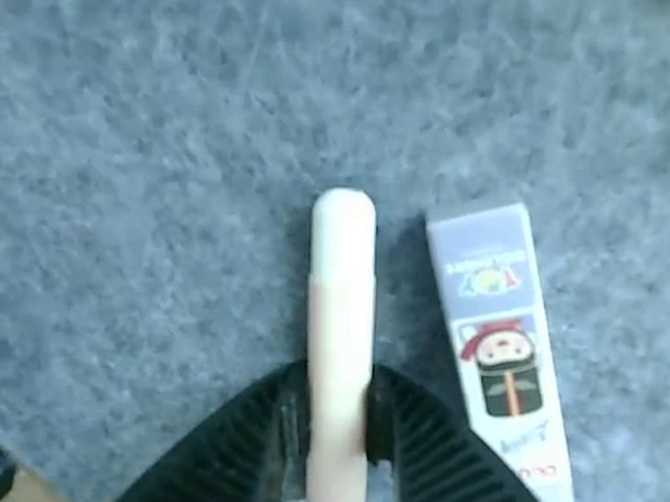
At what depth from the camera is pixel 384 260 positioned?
11.2 cm

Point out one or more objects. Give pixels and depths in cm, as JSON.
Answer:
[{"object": "cream pen", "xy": [344, 282], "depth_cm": 10.7}, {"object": "flat eraser", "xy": [502, 347], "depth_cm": 9.8}]

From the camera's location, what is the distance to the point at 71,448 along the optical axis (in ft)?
0.429

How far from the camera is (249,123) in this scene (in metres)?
0.109

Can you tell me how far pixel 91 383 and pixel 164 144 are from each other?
5.3cm

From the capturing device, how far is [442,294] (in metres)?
0.098

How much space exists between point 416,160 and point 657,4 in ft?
0.154

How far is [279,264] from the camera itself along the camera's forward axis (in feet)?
0.377

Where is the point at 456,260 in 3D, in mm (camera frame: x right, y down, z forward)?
(20, 1, 96)

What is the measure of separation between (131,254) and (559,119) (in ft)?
0.275

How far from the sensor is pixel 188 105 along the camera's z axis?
11.0cm

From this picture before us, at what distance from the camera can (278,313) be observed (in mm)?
117

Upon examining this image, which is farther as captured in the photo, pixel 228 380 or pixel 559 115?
pixel 228 380

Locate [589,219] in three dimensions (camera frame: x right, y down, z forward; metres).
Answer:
(0.047, -0.006, 0.106)

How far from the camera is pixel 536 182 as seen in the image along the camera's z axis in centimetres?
10.5

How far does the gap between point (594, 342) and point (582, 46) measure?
0.179 ft

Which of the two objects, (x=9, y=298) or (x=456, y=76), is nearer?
(x=456, y=76)
